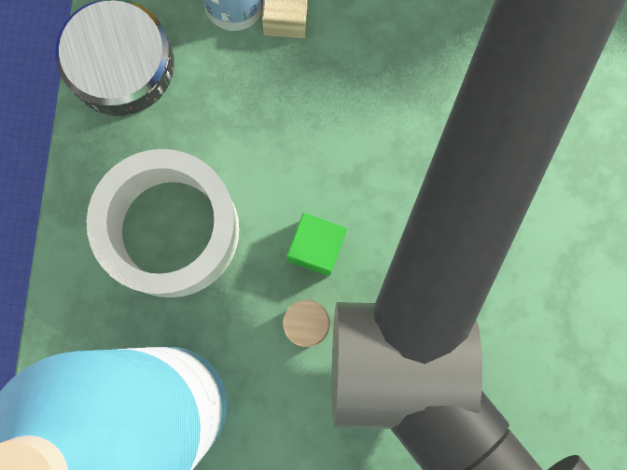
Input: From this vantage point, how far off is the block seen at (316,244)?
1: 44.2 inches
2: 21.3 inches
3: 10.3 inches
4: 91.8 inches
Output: 2: 21.3 inches
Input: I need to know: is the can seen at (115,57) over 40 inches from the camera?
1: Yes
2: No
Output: 2: No
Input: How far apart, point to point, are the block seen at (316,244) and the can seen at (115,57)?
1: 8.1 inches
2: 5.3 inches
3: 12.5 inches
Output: 1: 8.1 inches
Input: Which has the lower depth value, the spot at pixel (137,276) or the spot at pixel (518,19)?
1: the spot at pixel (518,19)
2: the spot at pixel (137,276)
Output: 1: the spot at pixel (518,19)
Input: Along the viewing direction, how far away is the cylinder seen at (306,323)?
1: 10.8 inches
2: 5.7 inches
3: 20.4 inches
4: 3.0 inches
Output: 3: 20.4 inches
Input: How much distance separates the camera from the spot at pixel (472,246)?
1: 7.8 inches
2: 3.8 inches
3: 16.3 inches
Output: 3: 16.3 inches
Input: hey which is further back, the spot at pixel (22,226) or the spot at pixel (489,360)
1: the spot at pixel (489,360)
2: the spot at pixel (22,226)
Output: 2: the spot at pixel (22,226)
